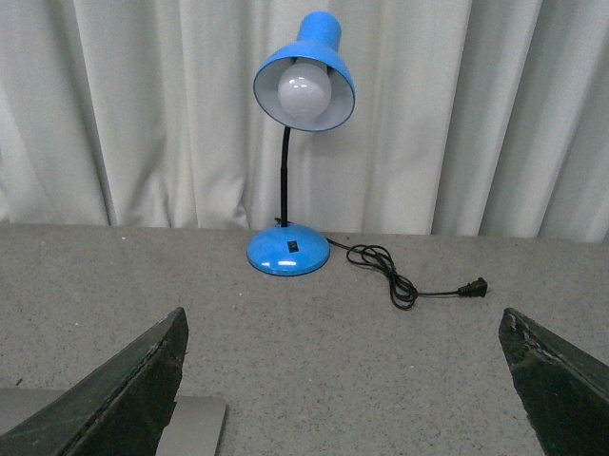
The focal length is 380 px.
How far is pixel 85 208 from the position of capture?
71.0 centimetres

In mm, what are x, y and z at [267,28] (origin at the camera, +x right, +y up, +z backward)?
(-55, 302, -554)

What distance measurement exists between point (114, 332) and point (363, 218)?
445mm

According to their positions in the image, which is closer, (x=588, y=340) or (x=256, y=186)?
(x=588, y=340)

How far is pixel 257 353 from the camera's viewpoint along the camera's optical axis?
45.5cm

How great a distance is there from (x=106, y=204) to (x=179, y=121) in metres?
0.23

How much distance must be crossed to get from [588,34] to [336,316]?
53.1 centimetres

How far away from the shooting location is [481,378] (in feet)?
1.39

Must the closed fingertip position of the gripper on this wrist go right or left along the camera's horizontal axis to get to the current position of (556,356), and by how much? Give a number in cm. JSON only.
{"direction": "right", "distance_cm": 4.6}

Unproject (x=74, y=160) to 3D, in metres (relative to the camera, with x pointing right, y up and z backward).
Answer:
(-0.404, 0.128, -0.659)

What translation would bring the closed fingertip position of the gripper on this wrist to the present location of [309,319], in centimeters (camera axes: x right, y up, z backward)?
(-0.2, -9.3, -40.4)

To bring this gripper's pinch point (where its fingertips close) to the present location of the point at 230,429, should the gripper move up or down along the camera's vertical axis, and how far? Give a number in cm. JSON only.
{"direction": "down", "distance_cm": 17.3}

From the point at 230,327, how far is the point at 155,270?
0.19 metres

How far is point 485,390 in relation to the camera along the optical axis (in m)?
0.41

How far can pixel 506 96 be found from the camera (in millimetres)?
573

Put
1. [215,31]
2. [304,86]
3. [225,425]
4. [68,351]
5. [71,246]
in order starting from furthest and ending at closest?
1. [71,246]
2. [215,31]
3. [68,351]
4. [304,86]
5. [225,425]

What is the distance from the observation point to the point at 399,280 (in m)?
0.56

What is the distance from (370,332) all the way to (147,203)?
18.92 inches

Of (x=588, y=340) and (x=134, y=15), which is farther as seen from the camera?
(x=134, y=15)

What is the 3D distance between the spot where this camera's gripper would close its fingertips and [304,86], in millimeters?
353

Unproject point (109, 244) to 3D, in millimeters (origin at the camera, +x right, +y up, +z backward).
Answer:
(-347, -21, -669)

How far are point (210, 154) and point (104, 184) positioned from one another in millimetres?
231

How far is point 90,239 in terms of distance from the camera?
0.68m

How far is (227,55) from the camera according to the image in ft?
1.84

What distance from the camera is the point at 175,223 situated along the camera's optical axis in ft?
2.38

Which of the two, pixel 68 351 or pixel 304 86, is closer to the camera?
pixel 304 86

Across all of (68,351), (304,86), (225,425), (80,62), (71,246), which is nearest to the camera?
(225,425)
